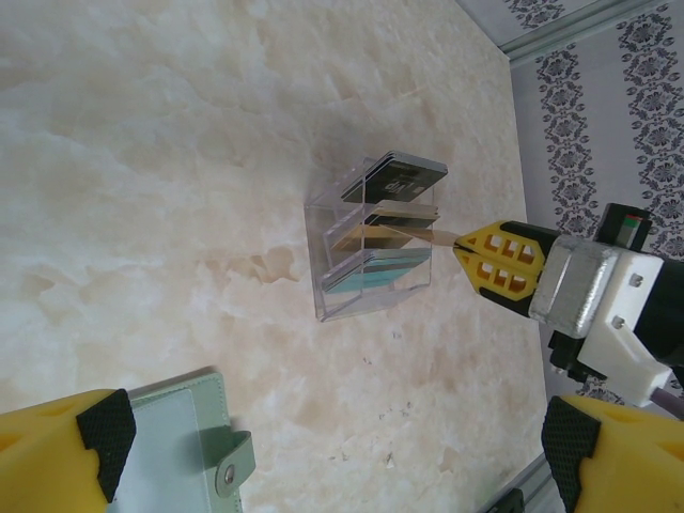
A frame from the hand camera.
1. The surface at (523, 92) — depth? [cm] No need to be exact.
That's 82 cm.
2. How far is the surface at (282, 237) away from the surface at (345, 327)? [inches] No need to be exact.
Roughly 4 in in a straight line.
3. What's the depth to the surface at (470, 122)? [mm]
Depth: 620 mm.
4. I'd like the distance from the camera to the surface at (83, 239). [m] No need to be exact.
Estimated at 0.22 m.
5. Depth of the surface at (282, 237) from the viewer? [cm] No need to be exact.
32 cm from the camera.
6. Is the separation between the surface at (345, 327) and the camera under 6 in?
no
